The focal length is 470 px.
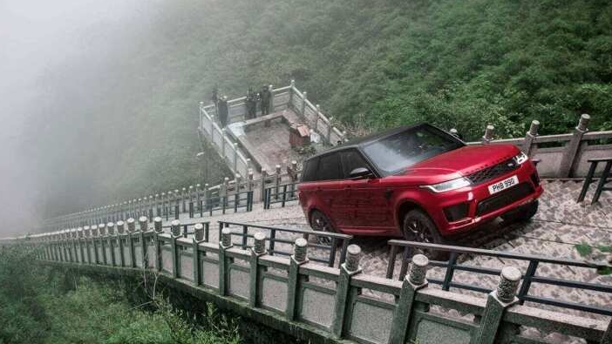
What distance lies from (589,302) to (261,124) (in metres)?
19.8

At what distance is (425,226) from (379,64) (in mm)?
18394

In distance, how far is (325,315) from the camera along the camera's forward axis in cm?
672

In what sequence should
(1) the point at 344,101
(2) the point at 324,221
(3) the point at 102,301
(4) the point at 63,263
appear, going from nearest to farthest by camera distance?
(2) the point at 324,221, (3) the point at 102,301, (4) the point at 63,263, (1) the point at 344,101

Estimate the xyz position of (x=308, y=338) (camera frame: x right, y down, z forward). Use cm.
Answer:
(3, 241, 687)

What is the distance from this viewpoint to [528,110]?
1412cm

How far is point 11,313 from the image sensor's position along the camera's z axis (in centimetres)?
1076

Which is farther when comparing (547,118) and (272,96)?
(272,96)

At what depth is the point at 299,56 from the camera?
30.9m

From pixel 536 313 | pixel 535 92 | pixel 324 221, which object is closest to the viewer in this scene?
pixel 536 313

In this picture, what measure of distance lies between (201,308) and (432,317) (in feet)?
17.7

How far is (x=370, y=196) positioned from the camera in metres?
7.69

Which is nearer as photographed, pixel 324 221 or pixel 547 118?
pixel 324 221

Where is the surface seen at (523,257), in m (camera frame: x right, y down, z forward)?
(2.24, 0.88, 4.92)

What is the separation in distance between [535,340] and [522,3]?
19.5m

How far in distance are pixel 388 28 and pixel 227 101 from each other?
10127 mm

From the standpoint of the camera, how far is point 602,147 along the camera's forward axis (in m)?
8.68

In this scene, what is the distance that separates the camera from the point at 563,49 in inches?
632

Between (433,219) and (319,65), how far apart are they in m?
24.2

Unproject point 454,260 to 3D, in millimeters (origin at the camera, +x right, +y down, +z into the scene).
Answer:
(1824, 1091, 5849)

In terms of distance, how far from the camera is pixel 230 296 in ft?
28.1

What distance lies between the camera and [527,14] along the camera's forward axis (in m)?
19.6

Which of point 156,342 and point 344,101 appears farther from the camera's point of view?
point 344,101
